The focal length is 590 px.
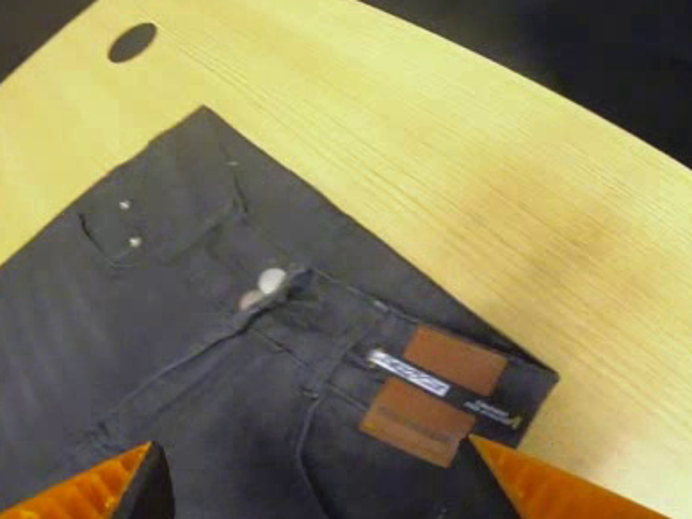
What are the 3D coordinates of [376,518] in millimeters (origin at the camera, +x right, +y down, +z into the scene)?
(16, 133, 235)

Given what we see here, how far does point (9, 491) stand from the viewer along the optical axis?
0.965 feet

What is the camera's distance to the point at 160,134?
40.8 centimetres

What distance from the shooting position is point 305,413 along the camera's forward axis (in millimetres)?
266

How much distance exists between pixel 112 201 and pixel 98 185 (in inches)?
1.10

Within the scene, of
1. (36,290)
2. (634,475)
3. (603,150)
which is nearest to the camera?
(634,475)

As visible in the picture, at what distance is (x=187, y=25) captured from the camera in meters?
0.478

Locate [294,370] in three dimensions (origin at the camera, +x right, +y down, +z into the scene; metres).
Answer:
(-0.025, 0.063, 0.278)

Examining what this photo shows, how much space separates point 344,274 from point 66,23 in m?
0.524

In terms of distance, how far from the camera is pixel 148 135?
16.33 inches

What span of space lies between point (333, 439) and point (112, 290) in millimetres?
184

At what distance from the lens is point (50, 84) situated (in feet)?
1.676

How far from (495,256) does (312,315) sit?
0.328 feet

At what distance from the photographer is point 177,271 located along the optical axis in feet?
1.099

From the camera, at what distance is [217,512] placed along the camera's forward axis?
254 millimetres

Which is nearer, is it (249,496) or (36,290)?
(249,496)

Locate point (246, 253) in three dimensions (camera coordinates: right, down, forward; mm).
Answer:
(-57, -4, 327)

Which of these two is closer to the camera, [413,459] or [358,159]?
[413,459]

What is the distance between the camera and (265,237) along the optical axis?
0.330 meters

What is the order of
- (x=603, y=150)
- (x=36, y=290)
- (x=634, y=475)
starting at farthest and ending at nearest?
1. (x=36, y=290)
2. (x=603, y=150)
3. (x=634, y=475)

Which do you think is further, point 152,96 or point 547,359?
point 152,96

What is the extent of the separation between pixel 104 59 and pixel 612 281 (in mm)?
499

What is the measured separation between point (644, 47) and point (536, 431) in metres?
0.476
